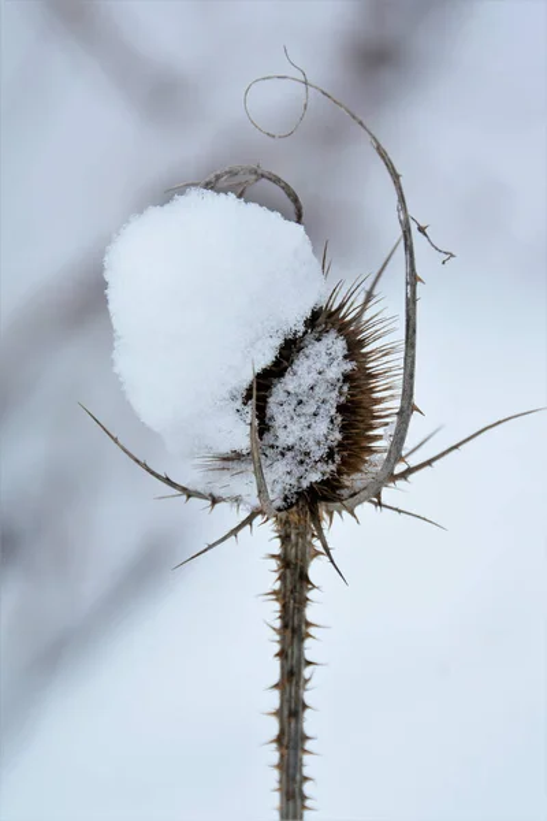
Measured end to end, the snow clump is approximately 7.1 cm.
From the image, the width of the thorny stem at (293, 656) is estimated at 0.7 cm.
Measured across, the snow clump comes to 4.9 cm.
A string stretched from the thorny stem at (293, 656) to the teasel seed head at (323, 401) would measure 6.2 cm.
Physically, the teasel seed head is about 5.7 cm in length.
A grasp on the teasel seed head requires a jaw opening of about 3.3 cm.
